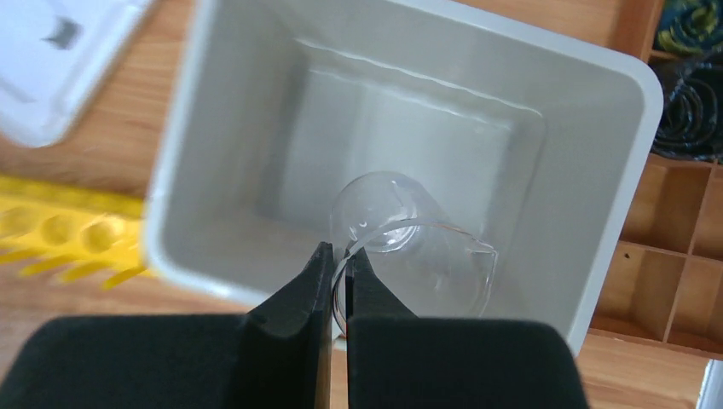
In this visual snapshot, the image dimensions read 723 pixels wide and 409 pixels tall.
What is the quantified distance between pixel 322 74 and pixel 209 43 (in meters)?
0.149

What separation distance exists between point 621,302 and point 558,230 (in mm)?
189

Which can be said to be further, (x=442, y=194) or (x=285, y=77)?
(x=442, y=194)

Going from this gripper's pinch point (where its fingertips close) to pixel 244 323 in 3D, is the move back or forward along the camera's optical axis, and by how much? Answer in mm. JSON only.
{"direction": "back", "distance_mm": 113}

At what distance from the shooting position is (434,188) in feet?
1.211

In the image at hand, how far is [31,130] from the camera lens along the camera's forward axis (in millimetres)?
357

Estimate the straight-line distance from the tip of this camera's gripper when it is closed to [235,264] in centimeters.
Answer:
13.8

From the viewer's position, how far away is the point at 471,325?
0.111 feet

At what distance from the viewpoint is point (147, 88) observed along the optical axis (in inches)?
14.20

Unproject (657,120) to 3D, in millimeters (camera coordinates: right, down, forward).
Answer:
(183, -50, 222)

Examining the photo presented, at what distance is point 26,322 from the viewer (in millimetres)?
379

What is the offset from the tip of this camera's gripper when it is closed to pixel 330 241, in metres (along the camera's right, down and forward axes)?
(-0.022, 0.020, 0.222)

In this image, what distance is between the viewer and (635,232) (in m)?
0.371

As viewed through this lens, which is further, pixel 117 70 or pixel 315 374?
pixel 117 70

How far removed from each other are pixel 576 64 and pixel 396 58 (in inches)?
5.16

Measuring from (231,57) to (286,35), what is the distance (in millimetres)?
73

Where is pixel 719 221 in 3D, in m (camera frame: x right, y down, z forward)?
(0.355, 0.018, 0.358)

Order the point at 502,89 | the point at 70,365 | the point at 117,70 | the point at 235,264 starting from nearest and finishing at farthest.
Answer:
1. the point at 70,365
2. the point at 235,264
3. the point at 502,89
4. the point at 117,70

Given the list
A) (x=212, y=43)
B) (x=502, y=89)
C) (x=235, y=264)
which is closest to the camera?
(x=212, y=43)

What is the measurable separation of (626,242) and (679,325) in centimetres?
10.9

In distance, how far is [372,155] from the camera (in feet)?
1.202

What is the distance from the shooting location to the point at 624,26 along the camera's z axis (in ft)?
1.135

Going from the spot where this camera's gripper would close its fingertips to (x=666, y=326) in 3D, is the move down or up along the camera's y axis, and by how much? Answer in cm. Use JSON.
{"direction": "down", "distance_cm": 9.5}

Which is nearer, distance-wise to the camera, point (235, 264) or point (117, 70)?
point (235, 264)

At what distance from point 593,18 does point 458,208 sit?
230 millimetres

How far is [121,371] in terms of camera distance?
0.031m

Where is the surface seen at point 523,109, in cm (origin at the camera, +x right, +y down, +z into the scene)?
(14.8, -8.3, 32.5)
